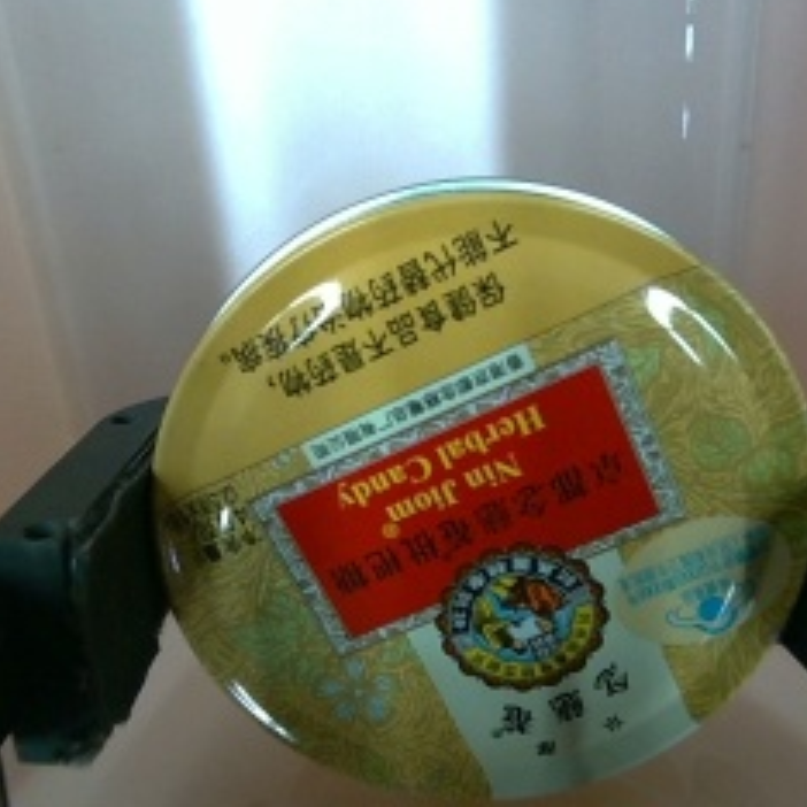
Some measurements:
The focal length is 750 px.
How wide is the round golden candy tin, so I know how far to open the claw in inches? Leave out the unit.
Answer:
2.4
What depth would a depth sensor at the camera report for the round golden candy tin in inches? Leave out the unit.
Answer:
2.7
